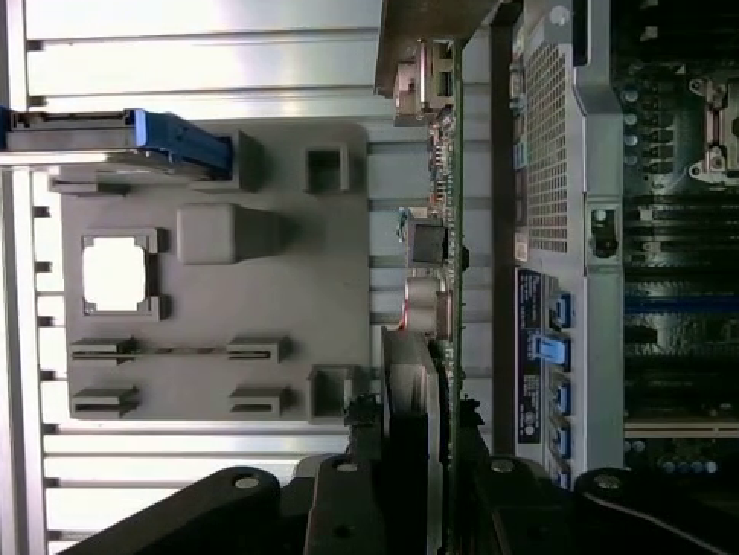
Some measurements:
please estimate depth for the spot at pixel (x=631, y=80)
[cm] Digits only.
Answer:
38.4
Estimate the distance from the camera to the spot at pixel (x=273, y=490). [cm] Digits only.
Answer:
10.1
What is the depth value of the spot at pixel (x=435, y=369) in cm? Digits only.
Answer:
13.6
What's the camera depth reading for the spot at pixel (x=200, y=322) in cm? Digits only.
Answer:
42.9
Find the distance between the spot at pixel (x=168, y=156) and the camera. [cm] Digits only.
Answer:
28.9
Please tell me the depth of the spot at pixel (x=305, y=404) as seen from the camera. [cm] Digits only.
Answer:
43.0
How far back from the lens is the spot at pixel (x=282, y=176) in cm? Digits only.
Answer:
41.8
